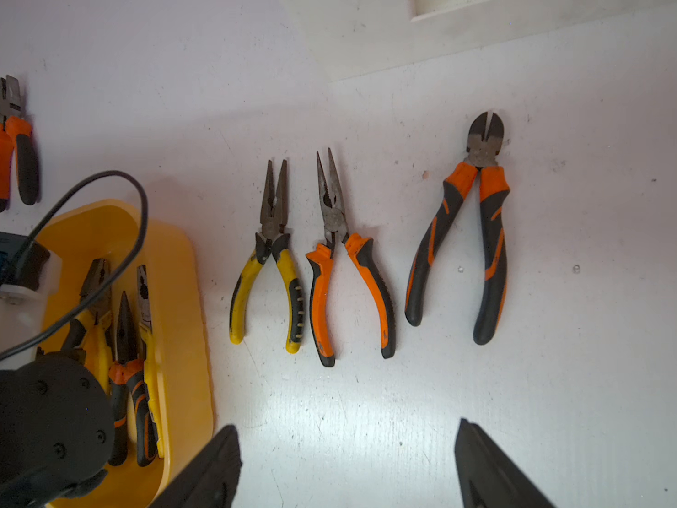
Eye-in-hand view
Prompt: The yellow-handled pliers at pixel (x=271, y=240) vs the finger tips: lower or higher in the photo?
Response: Higher.

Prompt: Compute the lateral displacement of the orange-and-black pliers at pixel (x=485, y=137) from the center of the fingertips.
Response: Right 0.096 m.

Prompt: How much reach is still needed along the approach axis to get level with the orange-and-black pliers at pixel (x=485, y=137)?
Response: 0.188 m.

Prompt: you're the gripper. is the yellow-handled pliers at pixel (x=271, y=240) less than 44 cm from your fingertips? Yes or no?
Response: Yes.

